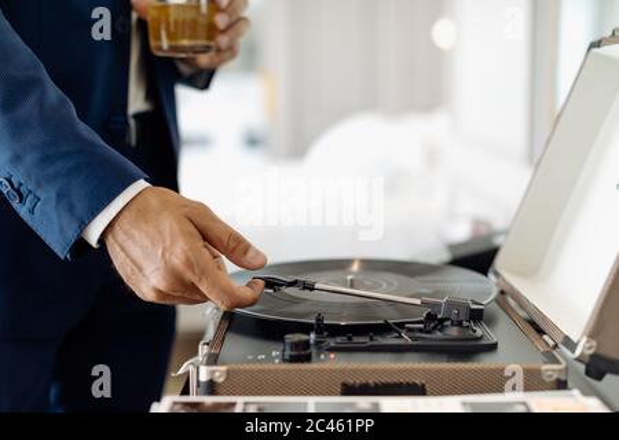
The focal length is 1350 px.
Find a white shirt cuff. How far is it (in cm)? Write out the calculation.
Pixel: (112, 213)
Edge pixels: (85, 239), (143, 180)
Size in pixels = √((143 − 85)² + (239 − 180)²) = 83 px
True size ≈ 8.4 cm
Distance from the camera = focal length × true size / size in pixels = 1350 × 8.4 / 83 = 136.6 cm
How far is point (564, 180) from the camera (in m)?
1.609
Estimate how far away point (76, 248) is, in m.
1.395
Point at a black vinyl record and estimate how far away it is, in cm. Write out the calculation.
Pixel: (367, 282)
Edge pixels: (238, 312), (491, 285)
Size in pixels = √((491 − 238)² + (312 − 285)²) = 254 px
True size ≈ 28.5 cm
Distance from the camera = focal length × true size / size in pixels = 1350 × 28.5 / 254 = 151.5 cm
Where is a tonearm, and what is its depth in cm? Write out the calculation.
Pixel: (433, 305)
Edge pixels: (255, 278), (483, 314)
Size in pixels = √((483 − 255)² + (314 − 278)²) = 231 px
True size ≈ 22.7 cm
Distance from the camera = focal length × true size / size in pixels = 1350 × 22.7 / 231 = 132.7 cm
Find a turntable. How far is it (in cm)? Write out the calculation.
Pixel: (373, 334)
Edge pixels: (208, 337), (541, 337)
Size in pixels = 541 − 208 = 333 px
True size ≈ 31.9 cm
Distance from the camera = focal length × true size / size in pixels = 1350 × 31.9 / 333 = 129.3 cm
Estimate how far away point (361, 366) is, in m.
1.219
